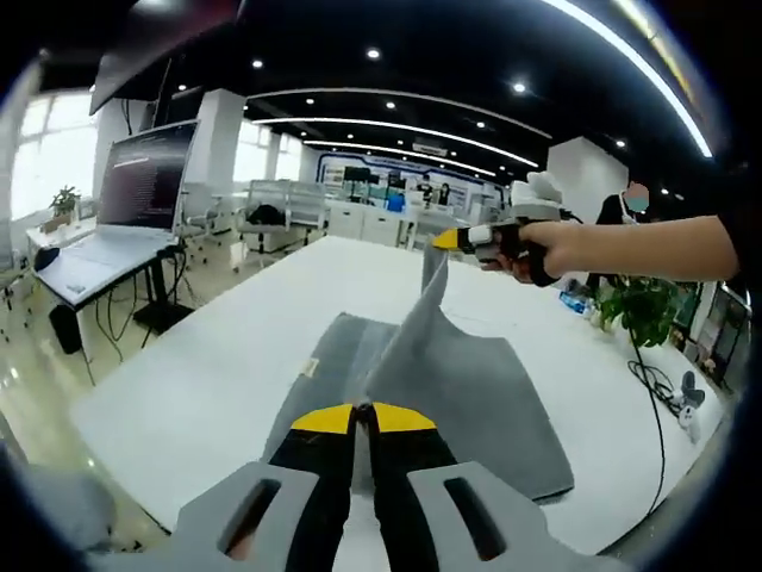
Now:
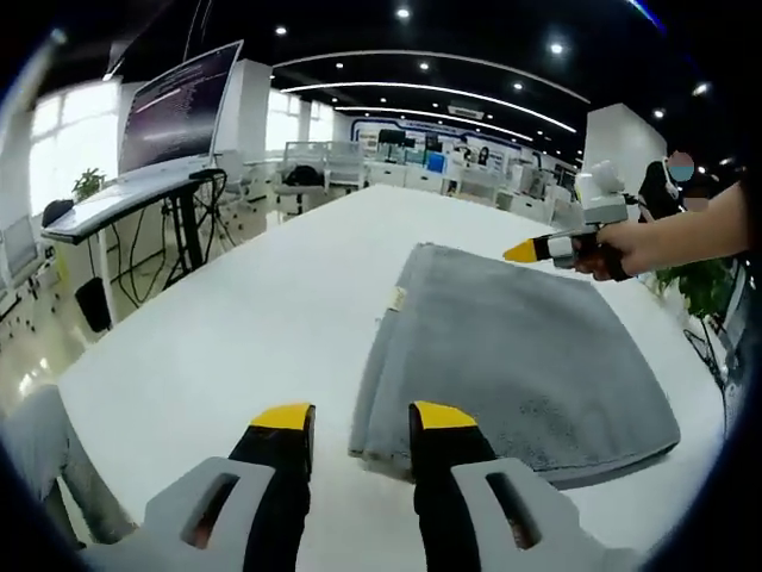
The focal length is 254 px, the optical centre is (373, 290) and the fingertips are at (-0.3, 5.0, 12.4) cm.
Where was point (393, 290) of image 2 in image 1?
[308, 359]
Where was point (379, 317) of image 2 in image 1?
[293, 382]
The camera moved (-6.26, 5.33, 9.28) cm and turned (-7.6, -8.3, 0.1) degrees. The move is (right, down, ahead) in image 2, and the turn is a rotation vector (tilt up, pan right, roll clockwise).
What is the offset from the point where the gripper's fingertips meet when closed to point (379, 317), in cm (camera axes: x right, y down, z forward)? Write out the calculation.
Same point in image 1: (293, 382)
Lens distortion: too large to triangulate
Depth by eye ≈ 23.6 cm
Right of the camera = (x - centre x) · depth / focal length = (379 - 373) · 23.6 / 254 = 0.6 cm
Down from the camera = (y - centre y) · depth / focal length = (317 - 290) · 23.6 / 254 = 2.5 cm
From the fingertips = (right, down, depth) - fingertips = (0.6, 2.5, 23.6) - (-0.3, 5.0, 12.4) = (0.9, -2.5, 11.2) cm
Is that point where the fingertips would close? no
